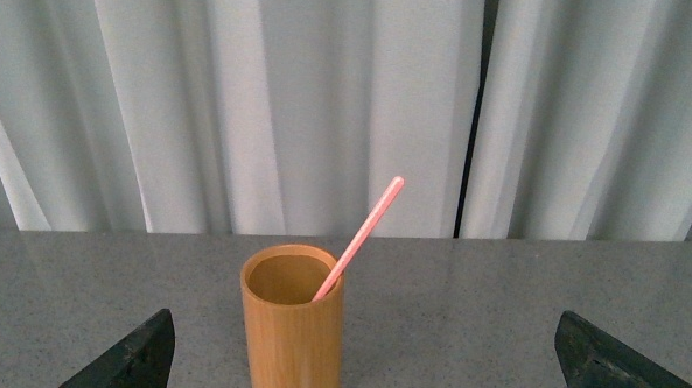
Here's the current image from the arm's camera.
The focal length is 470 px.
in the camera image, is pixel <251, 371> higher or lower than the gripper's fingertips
Lower.
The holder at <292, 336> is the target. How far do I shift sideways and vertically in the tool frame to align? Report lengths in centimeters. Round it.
3 centimeters to the left and 17 centimeters down.
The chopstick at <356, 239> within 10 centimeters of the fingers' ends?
No.
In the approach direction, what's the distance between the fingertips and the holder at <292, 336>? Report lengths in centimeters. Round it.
17 centimeters.
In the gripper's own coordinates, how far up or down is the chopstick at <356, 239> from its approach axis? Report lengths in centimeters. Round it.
11 centimeters down.
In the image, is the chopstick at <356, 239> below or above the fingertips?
Above.
